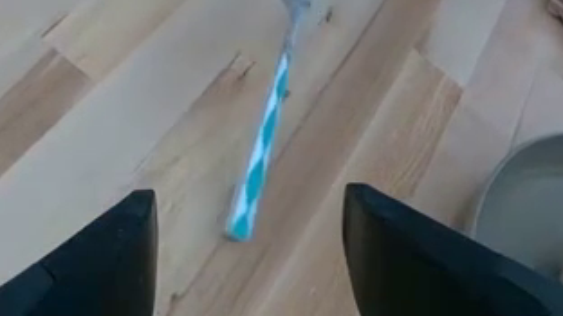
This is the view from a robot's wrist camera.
Prompt: Say the depth of the surface at [17, 74]. Roughly is fine.
Response: 27 centimetres

Prompt: whats closer to the camera the blue-handled utensil near [264, 139] or the surface at [406, 147]
Response: the blue-handled utensil near [264, 139]

Prompt: What margin of depth does the surface at [524, 67] have over the surface at [327, 186]? Roughly is fine.
Response: 12 centimetres

Prompt: Going by depth from the camera, is the surface at [502, 223] the nearer one relative to the surface at [71, 154]?
Response: no

Prompt: Estimate how far the surface at [502, 223] lies from the blue-handled utensil near [264, 139] in the physical scene. Roughly is fine.
Response: 15 centimetres

Prompt: Compute the depth of the surface at [529, 194] in camera coordinates. Roughly is fine.
Response: 38 centimetres

